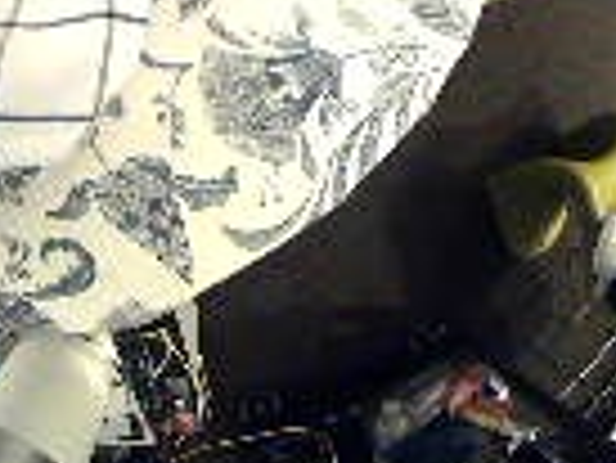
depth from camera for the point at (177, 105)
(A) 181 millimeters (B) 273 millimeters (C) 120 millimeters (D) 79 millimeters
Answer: (A)
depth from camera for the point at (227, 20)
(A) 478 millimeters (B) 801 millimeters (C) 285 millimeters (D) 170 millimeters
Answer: (D)
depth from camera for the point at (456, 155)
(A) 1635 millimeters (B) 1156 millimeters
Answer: (B)
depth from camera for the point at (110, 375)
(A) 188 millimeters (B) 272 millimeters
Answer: (B)
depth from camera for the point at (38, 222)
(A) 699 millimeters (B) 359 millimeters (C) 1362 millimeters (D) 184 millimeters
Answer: (D)
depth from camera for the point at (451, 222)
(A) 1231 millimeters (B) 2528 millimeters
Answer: (A)
